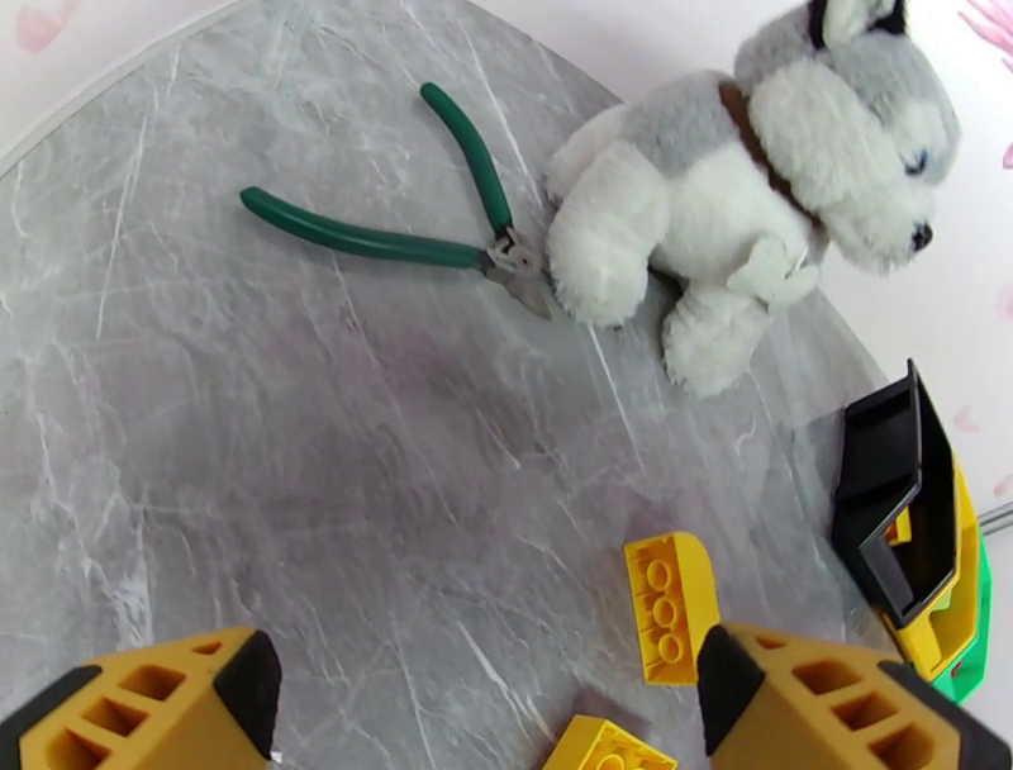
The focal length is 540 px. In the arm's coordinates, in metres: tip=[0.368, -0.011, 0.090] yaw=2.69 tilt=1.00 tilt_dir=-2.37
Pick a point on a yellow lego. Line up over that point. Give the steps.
Yellow lego: at (673, 586)
Spot straight below the gripper: (375, 641)
Error right in the image ≈ 0.111 m
Error up in the image ≈ 0.018 m
Image right, in the arm's axes = (cos(yaw), sin(yaw)) = (cos(2.69), sin(2.69)) = (-0.900, 0.436)
Image up, in the arm's axes = (-sin(yaw), cos(yaw)) = (-0.436, -0.900)
Move = error right × image right + error up × image up = 0.111 × (-0.900, 0.436) + 0.018 × (-0.436, -0.900) = (-0.108, 0.032) m
Goal = tip + move = (0.368, -0.011) + (-0.108, 0.032) = (0.260, 0.021) m
Distance to move = √((-0.108)² + 0.032²) = 0.113 m
Lined up before moving (within 0.02 m)? 0.113 ≥ 0.02, so no
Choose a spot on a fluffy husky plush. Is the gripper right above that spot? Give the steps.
Fluffy husky plush: at (722, 183)
Spot straight below the gripper: (375, 641)
Error right in the image ≈ 0.096 m
Error up in the image ≈ 0.164 m
Image right, in the arm's axes = (cos(yaw), sin(yaw)) = (cos(2.69), sin(2.69)) = (-0.900, 0.436)
Image up, in the arm's axes = (-sin(yaw), cos(yaw)) = (-0.436, -0.900)
Move = error right × image right + error up × image up = 0.096 × (-0.900, 0.436) + 0.164 × (-0.436, -0.900) = (-0.158, -0.106) m
Goal = tip + move = (0.368, -0.011) + (-0.158, -0.106) = (0.210, -0.117) m
Distance to move = √((-0.158)² + (-0.106)²) = 0.190 m
Lined up (within 0.02 m)? 0.190 ≥ 0.02, so no
